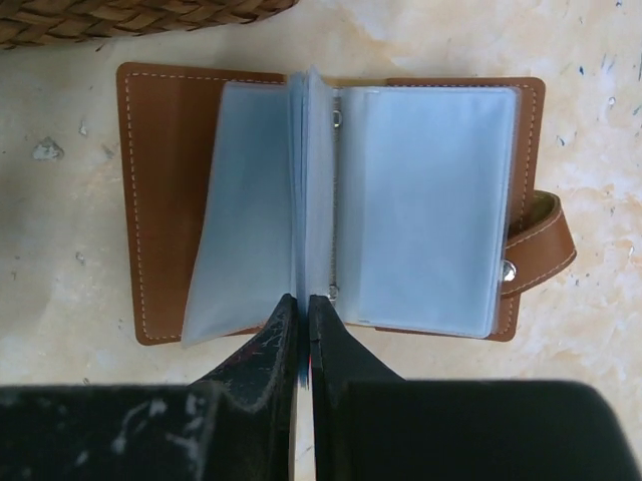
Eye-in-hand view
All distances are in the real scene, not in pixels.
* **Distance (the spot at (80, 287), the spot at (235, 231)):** 6.3cm
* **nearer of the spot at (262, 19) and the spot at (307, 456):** the spot at (262, 19)
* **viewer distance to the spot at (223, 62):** 16.1cm
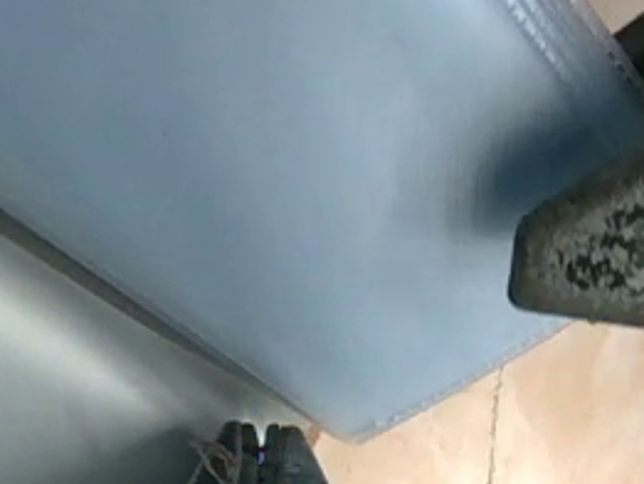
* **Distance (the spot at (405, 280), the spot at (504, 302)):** 1.3cm
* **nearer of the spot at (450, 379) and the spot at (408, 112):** the spot at (408, 112)
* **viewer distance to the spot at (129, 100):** 11.3cm
